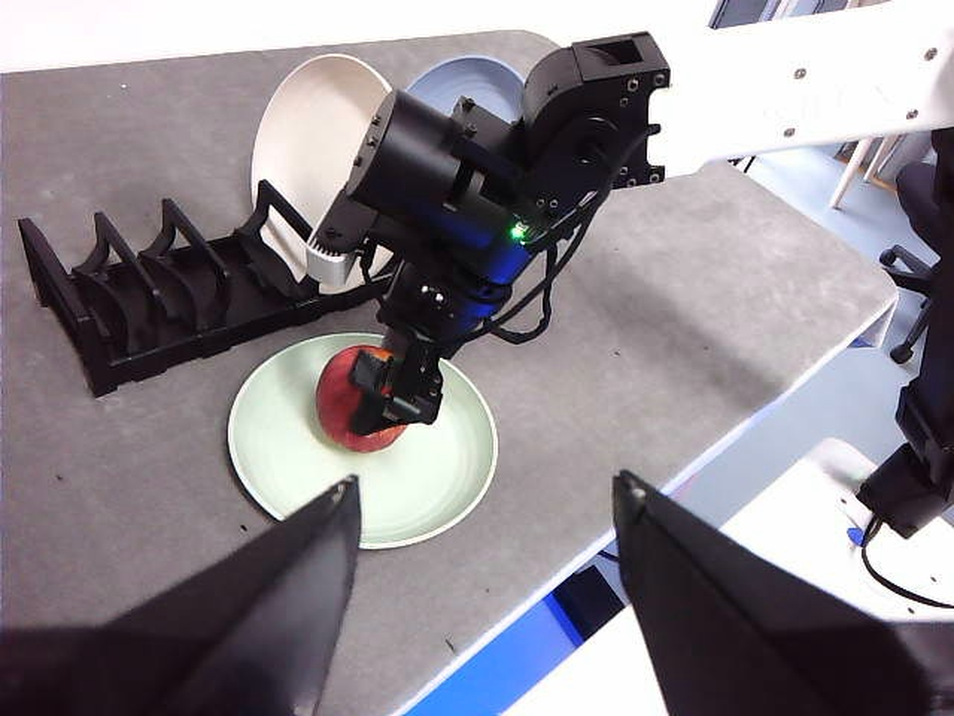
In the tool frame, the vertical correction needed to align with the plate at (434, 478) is 19.5 centimeters down.
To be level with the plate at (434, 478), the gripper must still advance 33.7 centimeters.
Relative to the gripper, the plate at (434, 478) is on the left.
